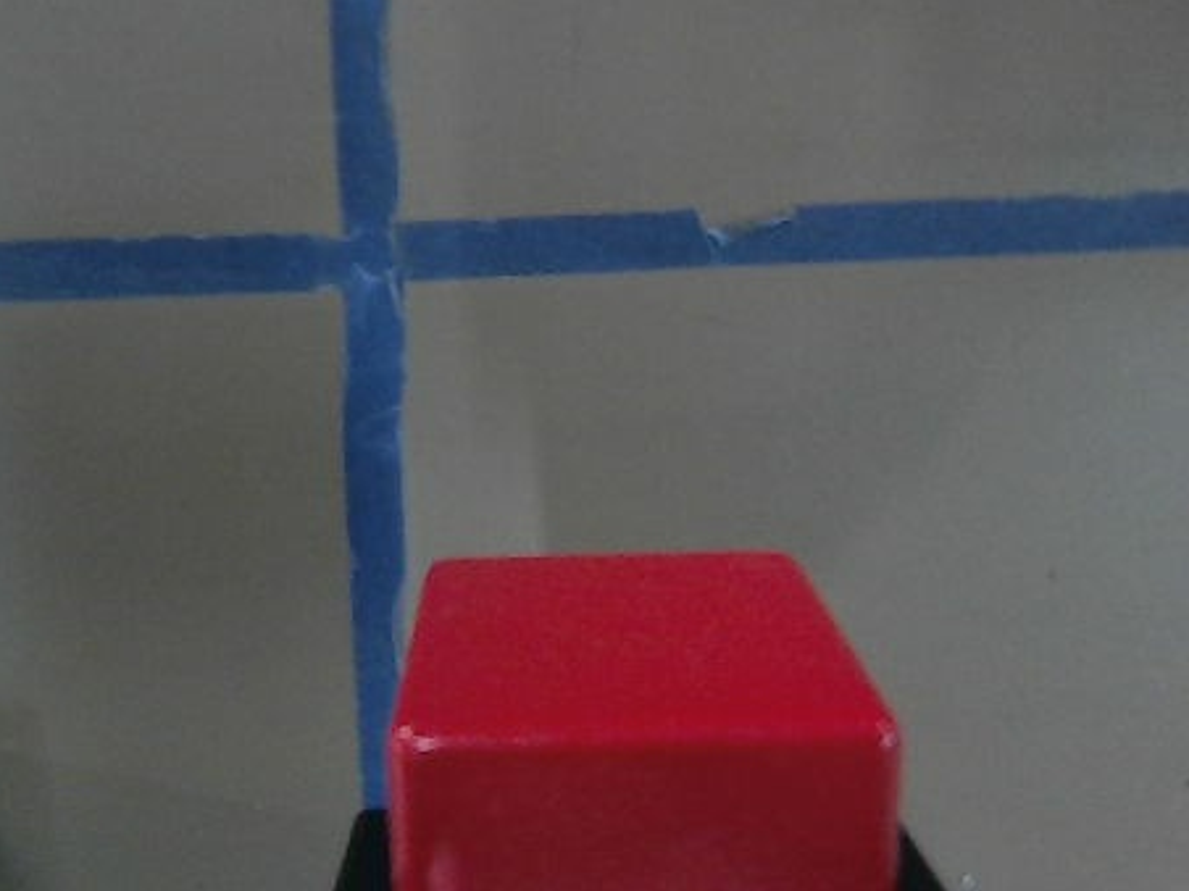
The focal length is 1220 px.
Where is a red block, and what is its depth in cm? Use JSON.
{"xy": [643, 747], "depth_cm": 11.1}
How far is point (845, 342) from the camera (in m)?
0.210
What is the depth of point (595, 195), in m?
0.202
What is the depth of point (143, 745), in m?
0.218
